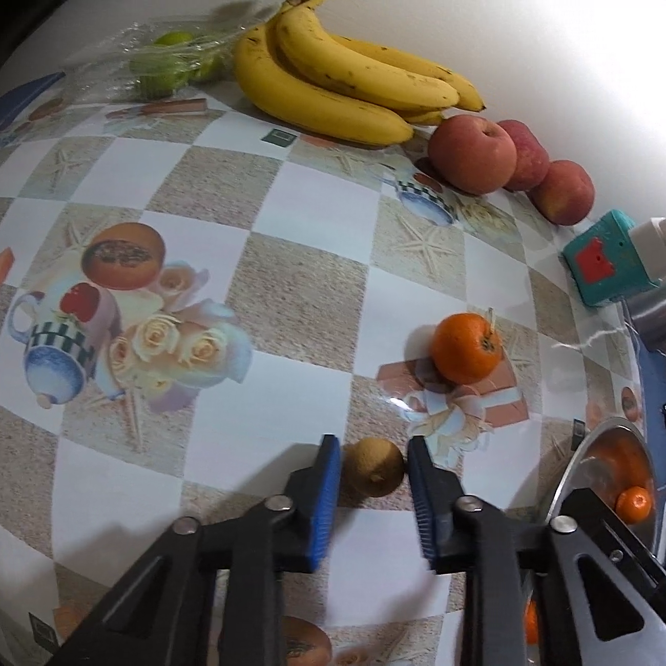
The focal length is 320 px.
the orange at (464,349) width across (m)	0.036
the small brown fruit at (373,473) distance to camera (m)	0.113
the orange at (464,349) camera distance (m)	0.140
